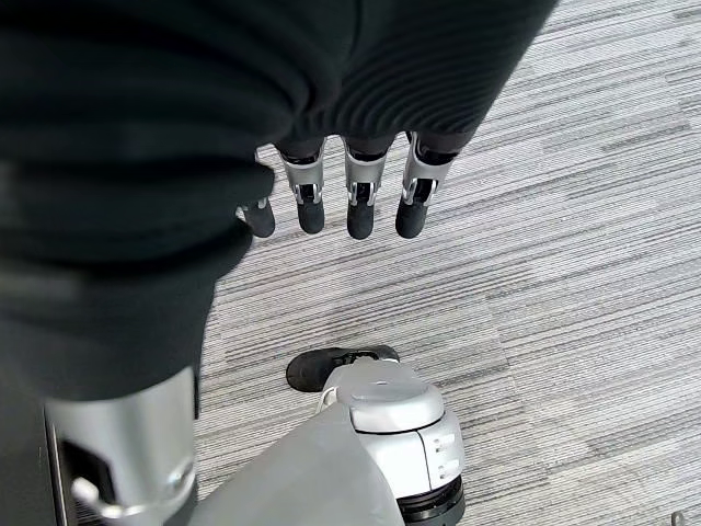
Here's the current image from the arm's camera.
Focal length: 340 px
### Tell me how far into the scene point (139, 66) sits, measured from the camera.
approximately 0.042 meters

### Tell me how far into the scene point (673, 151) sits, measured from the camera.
approximately 0.537 meters

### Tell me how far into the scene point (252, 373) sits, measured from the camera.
approximately 0.556 meters

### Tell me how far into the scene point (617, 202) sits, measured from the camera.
approximately 0.536 meters

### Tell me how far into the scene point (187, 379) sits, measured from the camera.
approximately 0.073 meters

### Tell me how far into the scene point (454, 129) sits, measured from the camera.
approximately 0.102 meters

